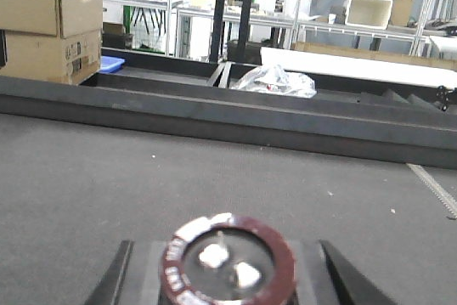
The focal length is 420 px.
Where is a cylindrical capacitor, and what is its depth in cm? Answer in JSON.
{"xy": [228, 272], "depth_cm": 9.3}
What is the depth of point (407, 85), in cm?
174.5
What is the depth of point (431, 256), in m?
0.533
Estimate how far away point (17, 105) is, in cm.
82.6
